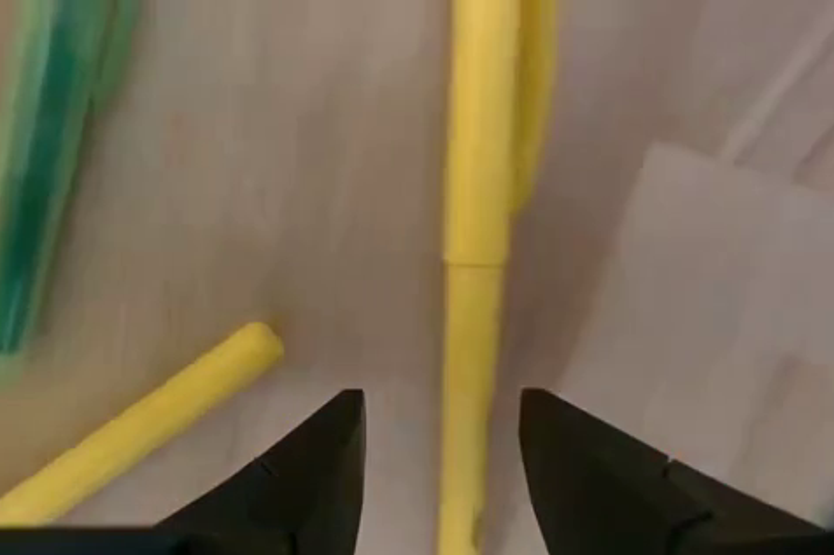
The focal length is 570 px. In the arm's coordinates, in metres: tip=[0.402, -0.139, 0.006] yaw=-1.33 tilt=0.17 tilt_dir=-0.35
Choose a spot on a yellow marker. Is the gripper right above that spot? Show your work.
Yellow marker: at (468, 300)
Going straight down, the gripper lands at: (441, 405)
Gap right in the picture ≈ 0.004 m
Gap up in the picture ≈ 0.022 m
Picture right, in the arm's axes = (cos(yaw), sin(yaw)) = (cos(-1.33), sin(-1.33)) = (0.238, -0.971)
Picture up, in the arm's axes = (-sin(yaw), cos(yaw)) = (0.971, 0.238)
Move = gap right × picture right + gap up × picture up = 0.004 × (0.238, -0.971) + 0.022 × (0.971, 0.238) = (0.022, 0.001) m
Goal = tip + move = (0.402, -0.139) + (0.022, 0.001) = (0.424, -0.138) m
Distance to move = √(0.022² + 0.001²) = 0.022 m
Lined up (within 0.02 m)? 0.022 ≥ 0.02, so no
